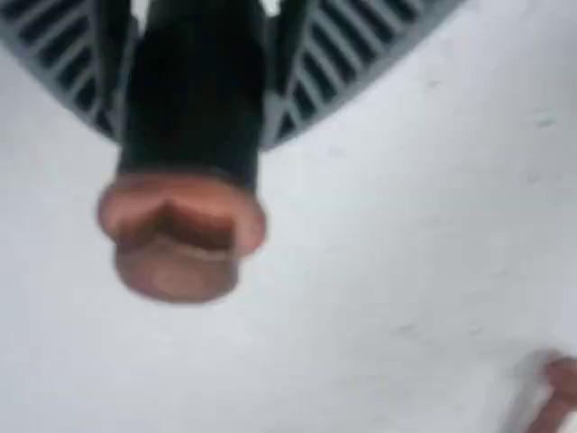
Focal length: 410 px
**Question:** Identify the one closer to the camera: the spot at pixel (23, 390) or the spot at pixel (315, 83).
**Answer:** The nearer one is the spot at pixel (315, 83).

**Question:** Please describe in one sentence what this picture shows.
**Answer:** The picture shows a black cylindrical object with a reddish-brown end between two grey ribbed fingers above a whitish surface, with another reddish-brown object at the lower right.

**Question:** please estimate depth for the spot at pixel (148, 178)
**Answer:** The depth is 5.1 cm.

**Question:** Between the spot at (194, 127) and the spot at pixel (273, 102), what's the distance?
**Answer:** About 1.4 cm, straight-line.

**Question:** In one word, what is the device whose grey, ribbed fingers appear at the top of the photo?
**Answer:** Gripper

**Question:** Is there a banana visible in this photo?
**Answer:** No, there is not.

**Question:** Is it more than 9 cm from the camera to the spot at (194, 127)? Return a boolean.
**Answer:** False

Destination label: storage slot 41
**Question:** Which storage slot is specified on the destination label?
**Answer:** The label specifies storage slot 41.

